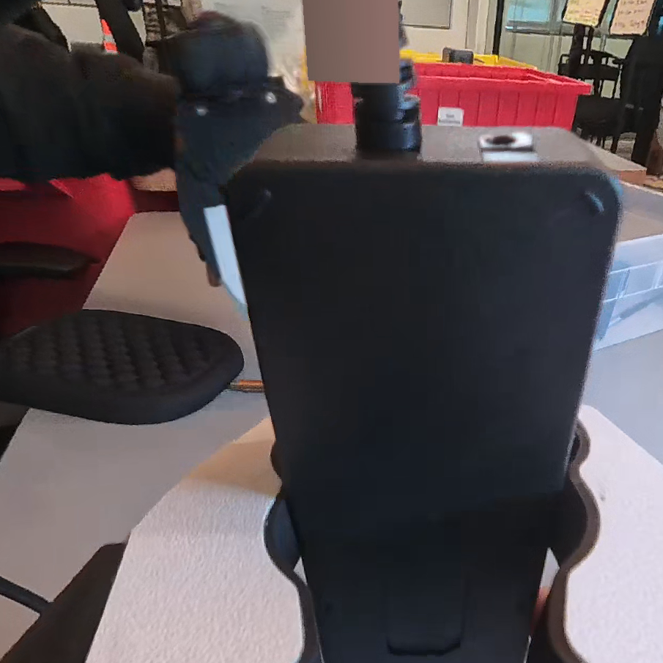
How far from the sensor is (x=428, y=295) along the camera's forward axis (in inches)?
2.96

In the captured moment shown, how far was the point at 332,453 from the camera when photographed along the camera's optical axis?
0.294ft

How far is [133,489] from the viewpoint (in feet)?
1.19

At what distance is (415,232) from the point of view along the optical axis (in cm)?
7.2

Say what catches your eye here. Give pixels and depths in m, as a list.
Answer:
- black USB hub (420, 335): 0.078 m

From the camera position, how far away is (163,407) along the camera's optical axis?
42.3 cm

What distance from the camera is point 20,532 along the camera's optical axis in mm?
334

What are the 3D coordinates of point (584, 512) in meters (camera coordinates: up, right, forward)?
(-0.030, 0.041, 0.086)

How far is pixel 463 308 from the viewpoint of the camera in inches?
2.96

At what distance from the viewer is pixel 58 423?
0.43 m
